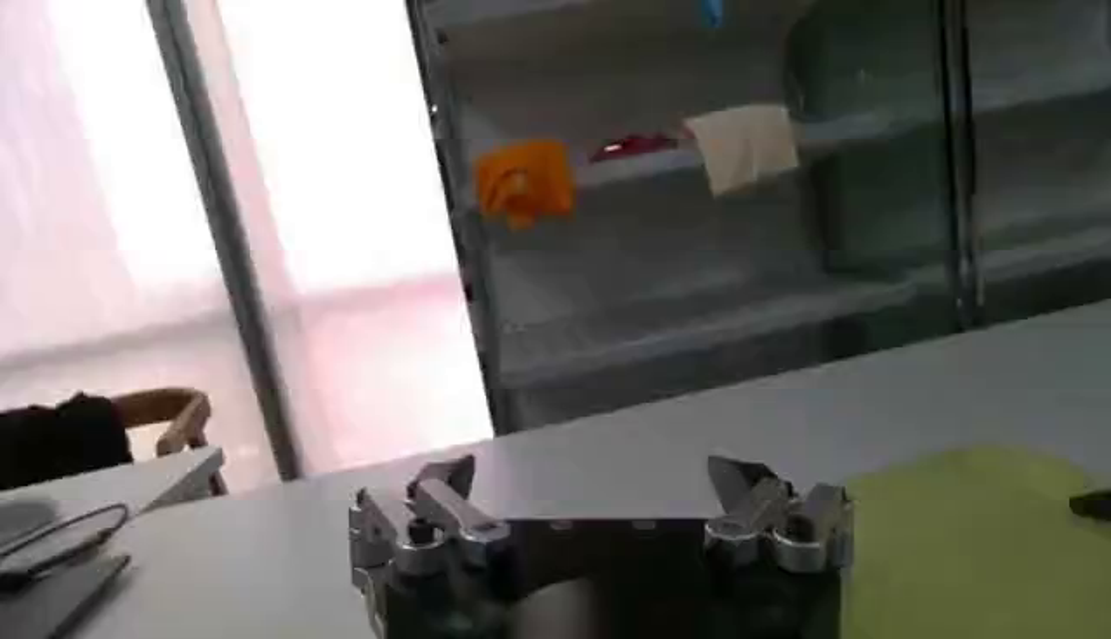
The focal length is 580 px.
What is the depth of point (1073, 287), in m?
1.64
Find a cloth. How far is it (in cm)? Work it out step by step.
Pixel: (742, 134)
Edges: (703, 157), (792, 128)
Apparent size = sqrt((792 - 703)^2 + (157 - 128)^2) = 94 px
Real size: about 19.6 cm
Depth = focal length * real size / apparent size = 580 * 19.6 / 94 = 120.9 cm
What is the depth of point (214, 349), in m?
1.72
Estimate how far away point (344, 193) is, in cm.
165.0
